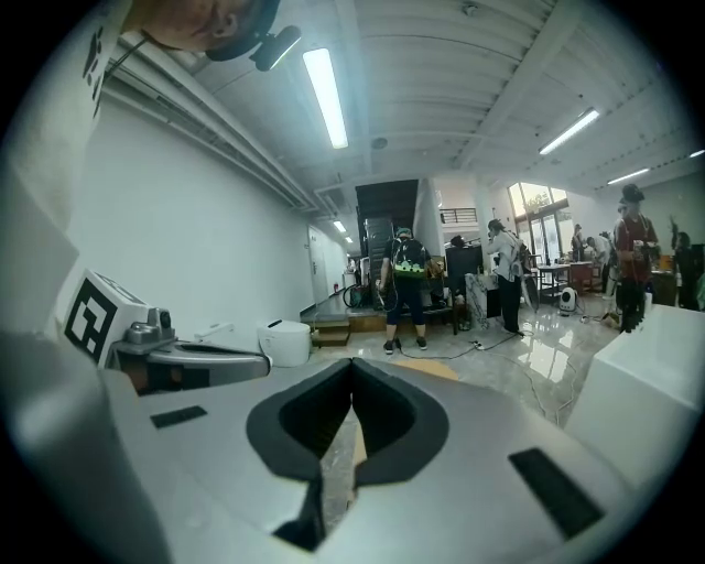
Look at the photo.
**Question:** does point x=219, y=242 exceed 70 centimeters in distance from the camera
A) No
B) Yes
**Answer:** B

